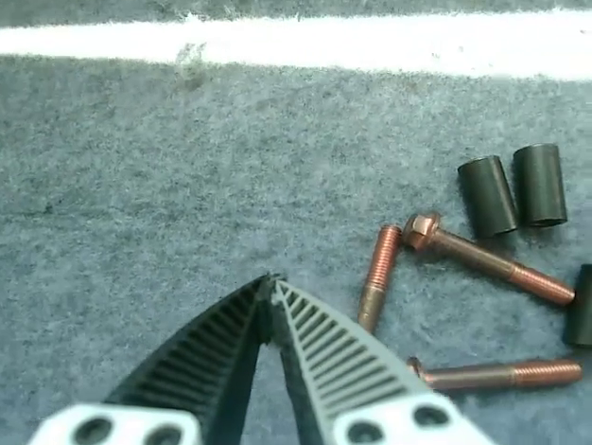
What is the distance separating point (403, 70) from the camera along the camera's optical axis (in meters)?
0.209

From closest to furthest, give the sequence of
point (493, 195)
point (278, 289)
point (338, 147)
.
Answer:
point (278, 289), point (493, 195), point (338, 147)

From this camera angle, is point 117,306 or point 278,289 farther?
point 117,306

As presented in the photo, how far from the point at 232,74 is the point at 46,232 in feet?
0.388

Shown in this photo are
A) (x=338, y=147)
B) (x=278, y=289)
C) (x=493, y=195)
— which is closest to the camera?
(x=278, y=289)

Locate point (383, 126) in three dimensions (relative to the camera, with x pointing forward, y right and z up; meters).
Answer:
(0.203, 0.042, 0.046)

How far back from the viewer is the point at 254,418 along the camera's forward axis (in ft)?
0.596

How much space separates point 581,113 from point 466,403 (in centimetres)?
14.1

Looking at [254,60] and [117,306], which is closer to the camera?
[117,306]

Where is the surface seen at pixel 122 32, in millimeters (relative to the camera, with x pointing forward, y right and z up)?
(225, -91, 99)

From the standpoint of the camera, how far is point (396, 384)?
8.5cm

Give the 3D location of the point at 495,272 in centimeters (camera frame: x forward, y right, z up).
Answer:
(18.1, 8.4, -2.1)

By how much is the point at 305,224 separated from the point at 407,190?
0.049 meters

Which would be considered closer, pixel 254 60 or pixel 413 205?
pixel 413 205

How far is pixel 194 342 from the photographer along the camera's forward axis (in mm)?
100

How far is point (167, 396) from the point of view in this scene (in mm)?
84

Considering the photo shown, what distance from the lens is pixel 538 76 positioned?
0.666 ft

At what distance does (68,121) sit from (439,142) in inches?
7.20

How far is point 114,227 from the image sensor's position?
203 mm

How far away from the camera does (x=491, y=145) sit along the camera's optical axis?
0.648ft

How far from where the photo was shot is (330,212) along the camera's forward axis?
19.7 centimetres

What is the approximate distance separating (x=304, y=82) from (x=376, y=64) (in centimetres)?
3.6
